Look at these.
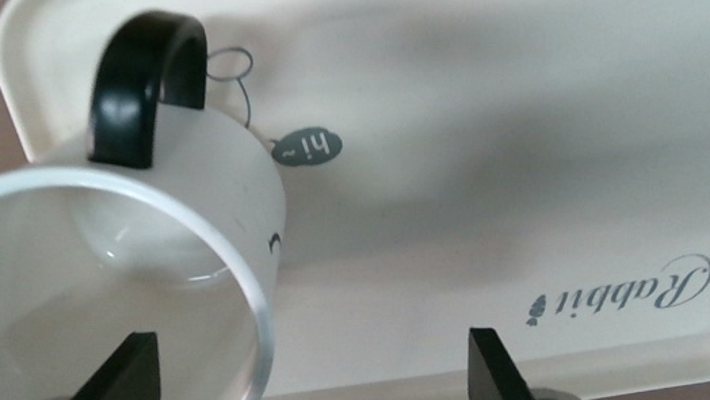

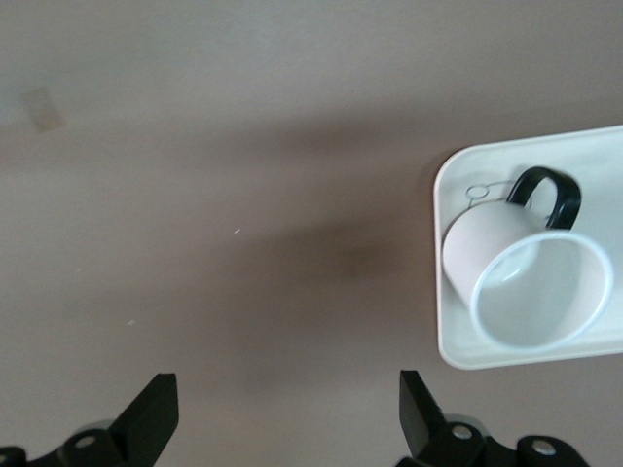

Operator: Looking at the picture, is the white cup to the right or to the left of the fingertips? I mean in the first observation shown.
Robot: left
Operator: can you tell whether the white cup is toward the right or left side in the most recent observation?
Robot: right
